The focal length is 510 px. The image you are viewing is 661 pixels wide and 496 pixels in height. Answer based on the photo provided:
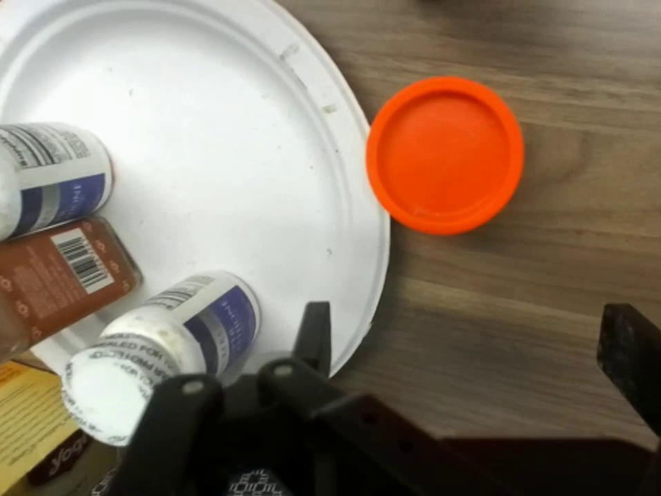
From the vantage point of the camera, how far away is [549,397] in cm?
23.2

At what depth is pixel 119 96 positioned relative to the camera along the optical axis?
24.6cm

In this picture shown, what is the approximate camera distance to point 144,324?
202mm

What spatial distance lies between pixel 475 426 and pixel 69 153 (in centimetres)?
22.8

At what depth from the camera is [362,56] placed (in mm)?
213

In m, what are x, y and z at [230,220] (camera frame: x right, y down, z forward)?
(-0.048, -0.013, 0.249)

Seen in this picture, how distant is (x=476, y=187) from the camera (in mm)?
166

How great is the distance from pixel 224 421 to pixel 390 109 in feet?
0.350

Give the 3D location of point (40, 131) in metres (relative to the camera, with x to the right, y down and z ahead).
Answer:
(-0.124, -0.050, 0.229)

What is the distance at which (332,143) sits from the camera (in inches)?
8.20

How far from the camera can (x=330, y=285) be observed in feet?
0.780

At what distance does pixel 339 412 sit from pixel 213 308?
144 mm

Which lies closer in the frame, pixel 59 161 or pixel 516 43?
pixel 516 43

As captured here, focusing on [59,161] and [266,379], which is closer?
[266,379]

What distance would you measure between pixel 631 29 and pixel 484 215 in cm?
9.7

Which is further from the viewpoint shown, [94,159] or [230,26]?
[94,159]

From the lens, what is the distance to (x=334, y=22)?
0.695 feet
